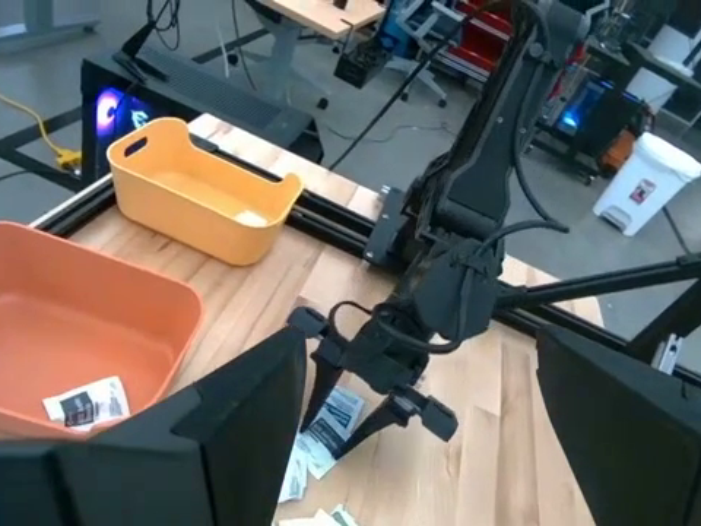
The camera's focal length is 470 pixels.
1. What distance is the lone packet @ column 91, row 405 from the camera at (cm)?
40.0 cm.
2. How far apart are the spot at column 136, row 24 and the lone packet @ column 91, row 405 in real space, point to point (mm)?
~3152 mm
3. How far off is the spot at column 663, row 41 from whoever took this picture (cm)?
It's 326.3 cm away.
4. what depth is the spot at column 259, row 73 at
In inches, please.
106.6 in or so.
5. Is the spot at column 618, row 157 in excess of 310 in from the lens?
No.
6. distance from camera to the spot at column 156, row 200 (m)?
I'd estimate 0.533 m.
